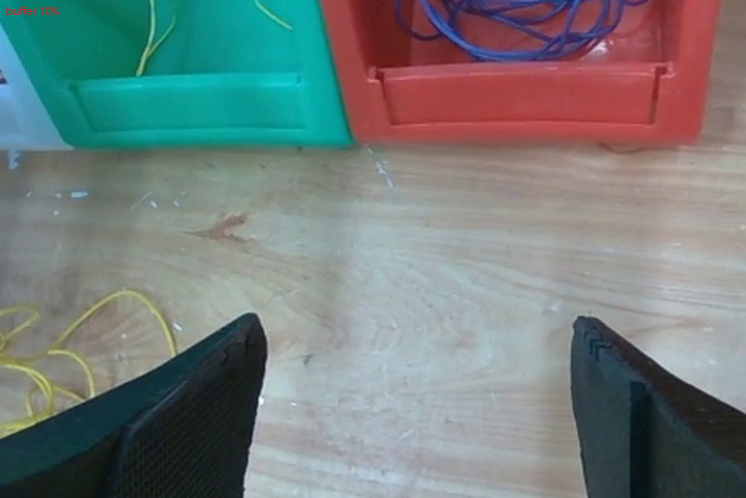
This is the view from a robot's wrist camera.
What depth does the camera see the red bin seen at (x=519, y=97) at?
0.243m

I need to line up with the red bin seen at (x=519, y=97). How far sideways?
Right by 0.029m

